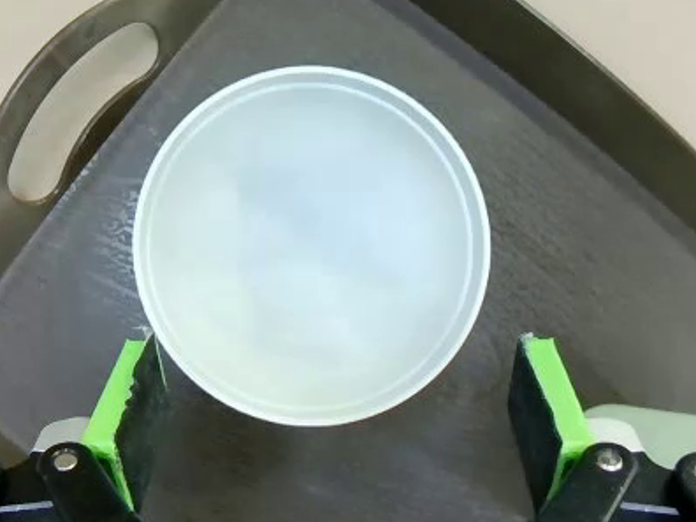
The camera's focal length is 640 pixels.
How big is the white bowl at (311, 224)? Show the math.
True size ≈ 11.3 cm
Edges: (311, 67), (311, 424)
Size in the image = 424 - 67 = 357 px
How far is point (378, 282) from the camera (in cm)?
24.3
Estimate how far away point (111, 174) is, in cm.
24.5
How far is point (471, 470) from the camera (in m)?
0.242
